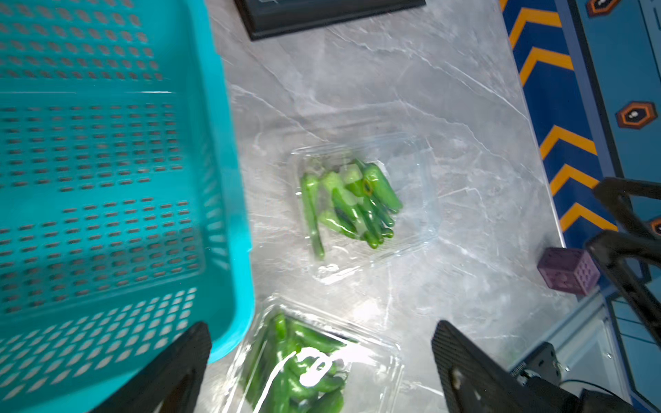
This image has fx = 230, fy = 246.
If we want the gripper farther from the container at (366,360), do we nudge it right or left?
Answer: left
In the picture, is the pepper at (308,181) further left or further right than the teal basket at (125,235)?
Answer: right
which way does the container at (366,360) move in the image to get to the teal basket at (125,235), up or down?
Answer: up
